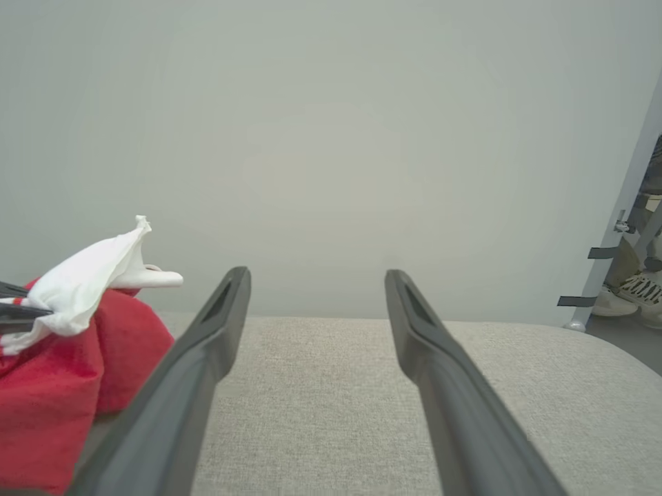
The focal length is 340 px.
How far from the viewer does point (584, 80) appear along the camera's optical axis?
18.67 inches

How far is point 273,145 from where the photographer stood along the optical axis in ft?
1.686

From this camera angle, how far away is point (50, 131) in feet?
1.668

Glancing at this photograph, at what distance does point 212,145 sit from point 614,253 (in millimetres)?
680

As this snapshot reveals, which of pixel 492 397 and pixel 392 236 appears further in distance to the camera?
pixel 392 236

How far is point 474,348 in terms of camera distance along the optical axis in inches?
14.40

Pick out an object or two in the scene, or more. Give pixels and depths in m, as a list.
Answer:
- garment (24,399): 0.151 m
- metal frame leg (644,165): 0.529 m

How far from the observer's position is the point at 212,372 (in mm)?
78

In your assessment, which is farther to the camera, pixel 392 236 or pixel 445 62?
pixel 392 236

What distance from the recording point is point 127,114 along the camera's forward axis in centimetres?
49.6

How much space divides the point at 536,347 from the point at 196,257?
20.38 inches

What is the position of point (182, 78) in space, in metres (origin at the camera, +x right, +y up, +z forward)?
(-0.218, 0.249, 0.477)

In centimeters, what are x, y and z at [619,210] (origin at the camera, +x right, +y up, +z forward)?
(45.4, 5.9, 55.4)

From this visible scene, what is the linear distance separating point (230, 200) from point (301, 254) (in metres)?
0.149

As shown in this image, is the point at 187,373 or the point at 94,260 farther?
the point at 94,260

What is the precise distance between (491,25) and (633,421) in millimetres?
465

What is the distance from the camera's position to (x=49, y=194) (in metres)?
0.552

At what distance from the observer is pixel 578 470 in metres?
0.236
